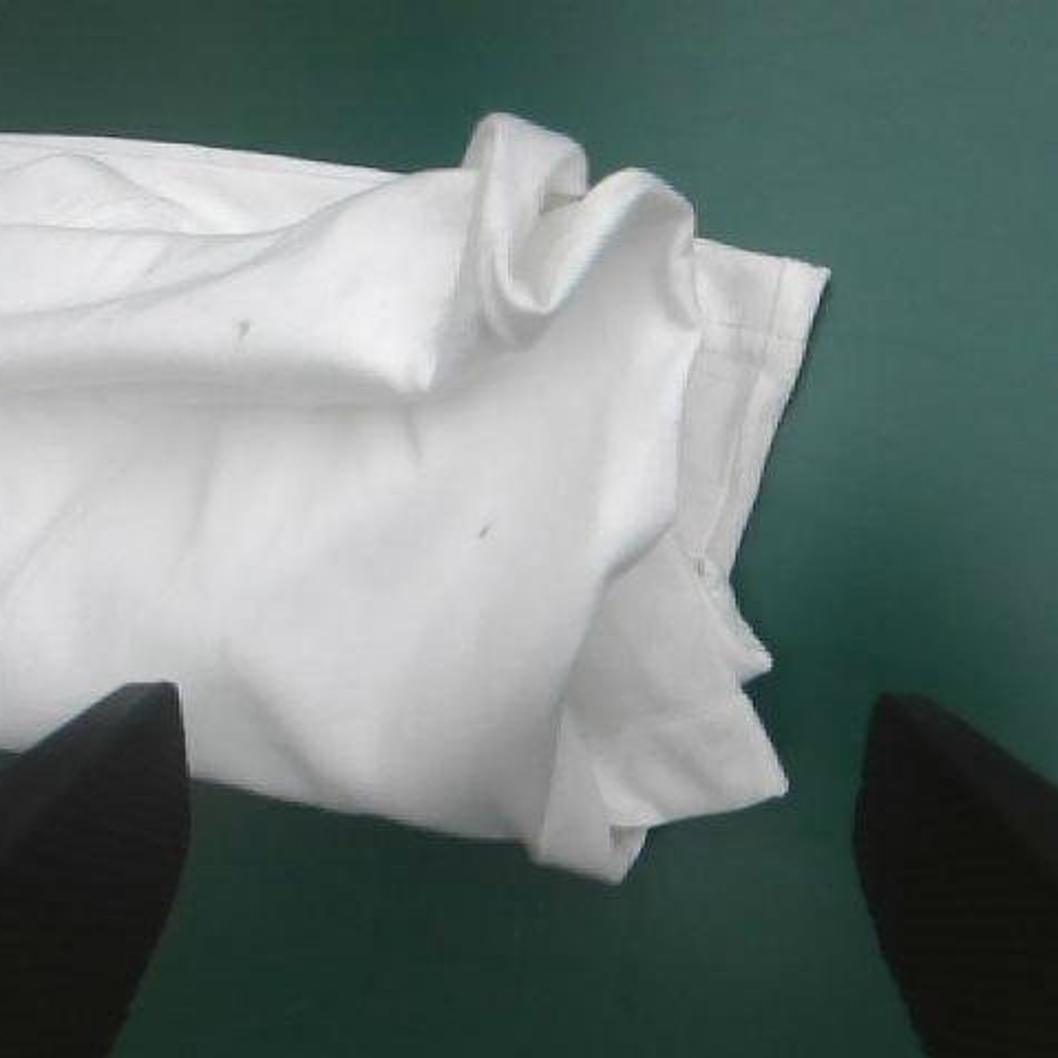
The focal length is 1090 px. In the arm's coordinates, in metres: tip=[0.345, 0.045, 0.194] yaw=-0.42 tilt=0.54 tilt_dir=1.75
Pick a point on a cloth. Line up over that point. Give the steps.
Cloth: pixel (502, 557)
Where the gripper would land: (684, 673)
Error right in the image ≈ -0.032 m
Error up in the image ≈ 0.023 m
Image right, in the arm's axes = (cos(yaw), sin(yaw)) = (cos(-0.42), sin(-0.42)) = (0.913, -0.408)
Image up, in the arm's axes = (-sin(yaw), cos(yaw)) = (0.408, 0.913)
Move = error right × image right + error up × image up = -0.032 × (0.913, -0.408) + 0.023 × (0.408, 0.913) = (-0.020, 0.034) m
New position = tip + move = (0.345, 0.045) + (-0.020, 0.034) = (0.325, 0.079) m
Distance to move = √((-0.020)² + 0.034²) = 0.039 m
Already lined up (within 0.02 m)? 0.039 ≥ 0.02, so no
